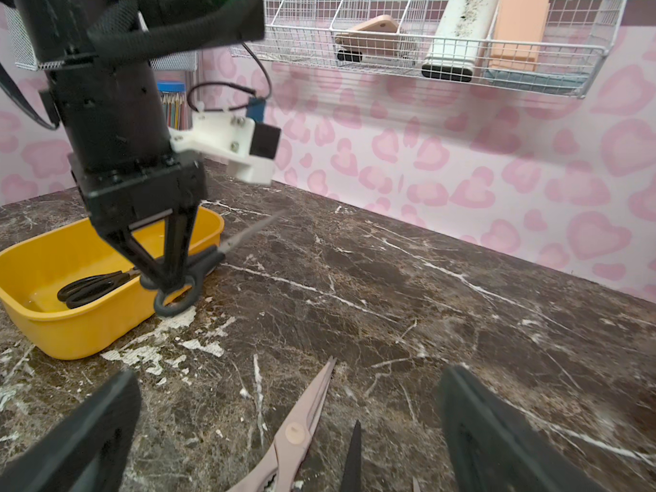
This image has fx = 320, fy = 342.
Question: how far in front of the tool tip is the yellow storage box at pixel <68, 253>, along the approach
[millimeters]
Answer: 279

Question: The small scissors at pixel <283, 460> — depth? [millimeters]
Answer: 243

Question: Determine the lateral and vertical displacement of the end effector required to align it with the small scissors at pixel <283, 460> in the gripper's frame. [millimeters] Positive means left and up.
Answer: [2, -181]

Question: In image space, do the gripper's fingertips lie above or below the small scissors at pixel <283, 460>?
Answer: above

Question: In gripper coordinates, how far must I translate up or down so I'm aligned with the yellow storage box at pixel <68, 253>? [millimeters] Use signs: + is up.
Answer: -148

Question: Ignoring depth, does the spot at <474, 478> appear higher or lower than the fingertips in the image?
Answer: lower

